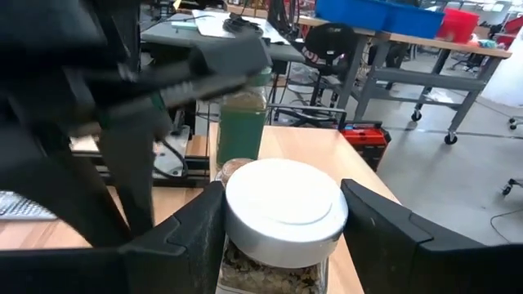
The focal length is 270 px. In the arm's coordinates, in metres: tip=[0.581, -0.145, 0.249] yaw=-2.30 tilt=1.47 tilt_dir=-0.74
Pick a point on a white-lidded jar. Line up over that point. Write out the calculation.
White-lidded jar: pixel (284, 214)
Spot straight below the gripper: (285, 192)
Error right in the picture ~ -0.003 m
Error up in the picture ~ -0.023 m
Picture right, in the arm's axes = (cos(yaw), sin(yaw)) = (cos(-2.30), sin(-2.30)) = (-0.666, -0.746)
Picture up, in the arm's axes = (-sin(yaw), cos(yaw)) = (0.746, -0.666)
Move = error right * picture right + error up * picture up = -0.003 * (-0.666, -0.746) + (-0.023) * (0.746, -0.666) = (-0.015, 0.018) m
Target = tip + move = (0.581, -0.145) + (-0.015, 0.018) = (0.566, -0.127) m
Distance to move = sqrt((-0.015)**2 + 0.018**2) = 0.023 m
Lined up already (within 0.02 m)? 0.023 >= 0.02, so no
